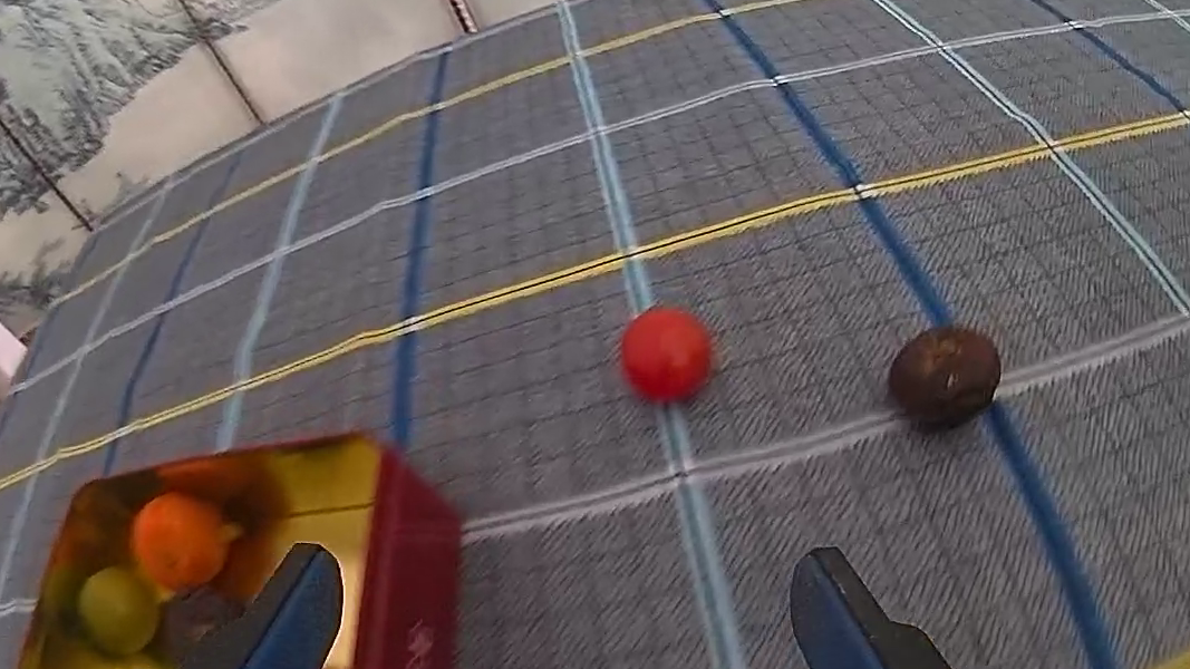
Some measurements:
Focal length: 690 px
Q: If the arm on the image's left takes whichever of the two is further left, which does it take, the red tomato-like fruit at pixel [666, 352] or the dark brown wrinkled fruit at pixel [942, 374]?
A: the red tomato-like fruit
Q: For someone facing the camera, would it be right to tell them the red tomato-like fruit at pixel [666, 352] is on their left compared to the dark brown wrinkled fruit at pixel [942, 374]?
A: no
